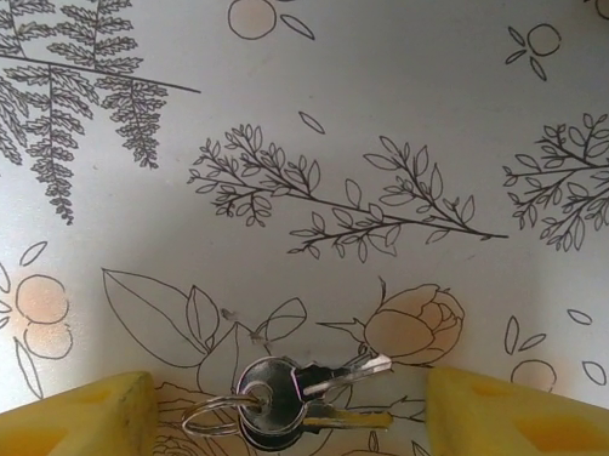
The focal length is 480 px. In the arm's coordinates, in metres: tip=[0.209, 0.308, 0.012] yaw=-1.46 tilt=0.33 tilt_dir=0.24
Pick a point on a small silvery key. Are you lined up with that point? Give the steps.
Small silvery key: pixel (278, 402)
Spot straight below the gripper: (289, 391)
Offset right in the picture ≈ -0.002 m
Offset up in the picture ≈ -0.001 m
Picture right, in the arm's axes = (cos(yaw), sin(yaw)) = (cos(-1.46), sin(-1.46)) = (0.111, -0.994)
Picture up, in the arm's axes = (-sin(yaw), cos(yaw)) = (0.994, 0.111)
Move = offset right × picture right + offset up × picture up = -0.002 × (0.111, -0.994) + (-0.001) × (0.994, 0.111) = (-0.001, 0.002) m
Goal = tip + move = (0.209, 0.308) + (-0.001, 0.002) = (0.208, 0.310) m
Length of the move = √((-0.001)² + 0.002²) = 0.002 m
Lined up (within 0.02 m)? 0.002 < 0.02, so yes
